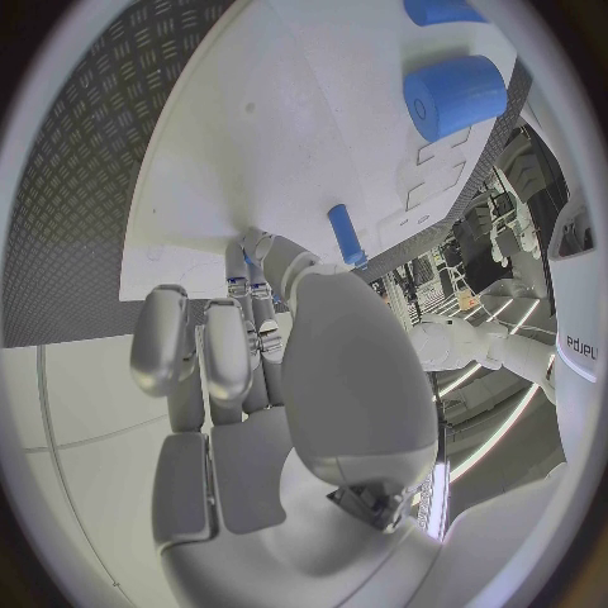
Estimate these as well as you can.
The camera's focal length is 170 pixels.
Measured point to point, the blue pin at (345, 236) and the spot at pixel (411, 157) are 0.083 m apart.
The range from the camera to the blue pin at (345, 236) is 0.127 m.
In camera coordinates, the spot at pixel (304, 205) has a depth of 0.135 m.
